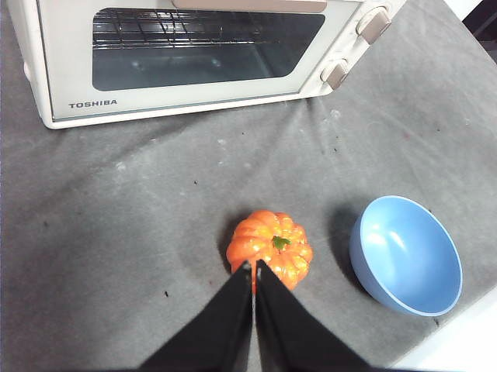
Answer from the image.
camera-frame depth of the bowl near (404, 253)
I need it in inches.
17.6
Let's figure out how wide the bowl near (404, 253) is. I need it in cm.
13.2
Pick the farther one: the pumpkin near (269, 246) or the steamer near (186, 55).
steamer
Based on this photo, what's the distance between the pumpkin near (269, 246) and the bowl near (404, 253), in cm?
21.1
